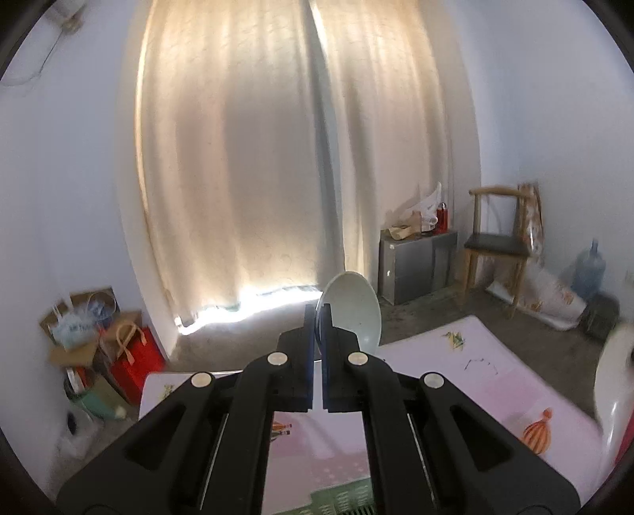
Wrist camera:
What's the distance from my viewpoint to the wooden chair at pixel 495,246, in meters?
Around 1.118 m.

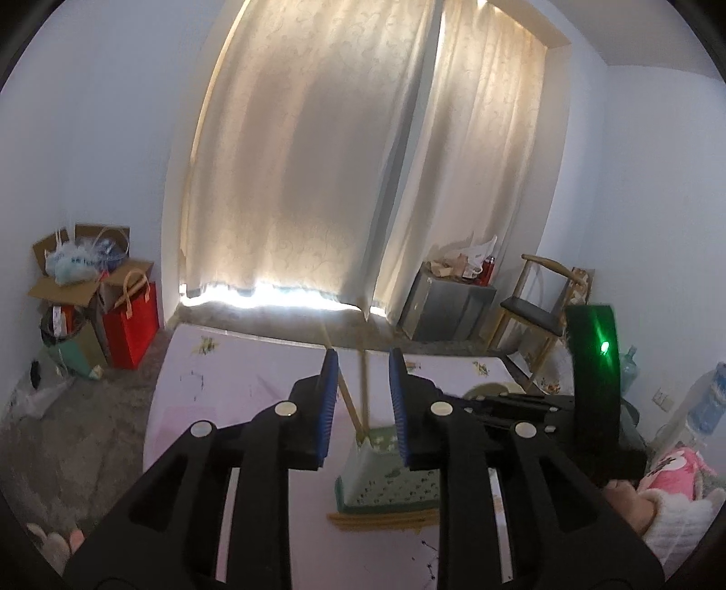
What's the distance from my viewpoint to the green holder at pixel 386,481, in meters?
Around 0.225 m.

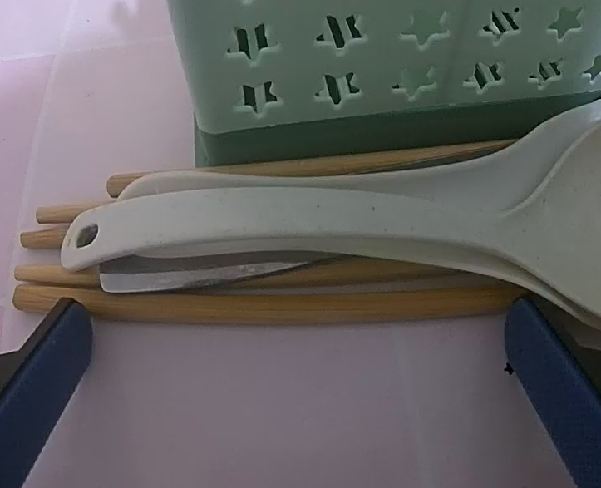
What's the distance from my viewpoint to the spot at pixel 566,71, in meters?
Around 0.111 m.

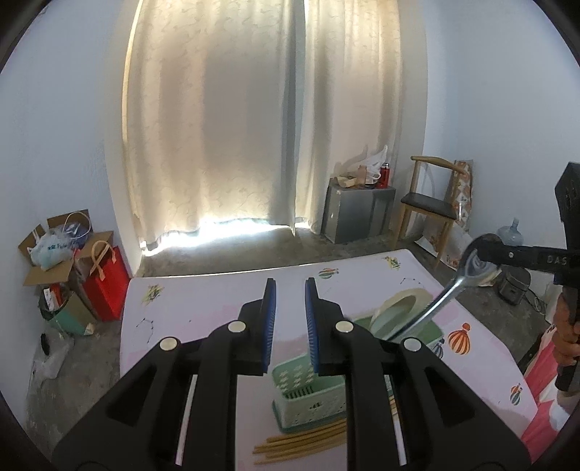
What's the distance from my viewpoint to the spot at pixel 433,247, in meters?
Around 1.627 m.

